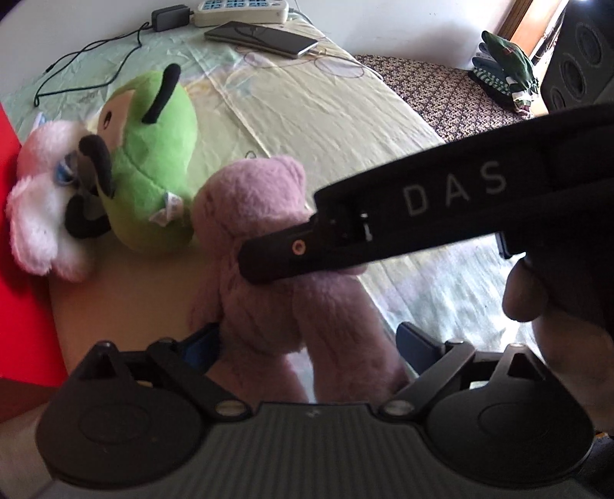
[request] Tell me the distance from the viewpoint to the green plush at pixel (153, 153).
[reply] about 13.6cm
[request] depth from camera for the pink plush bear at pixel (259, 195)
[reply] about 13.7cm
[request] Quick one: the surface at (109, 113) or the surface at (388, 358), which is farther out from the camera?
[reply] the surface at (109, 113)
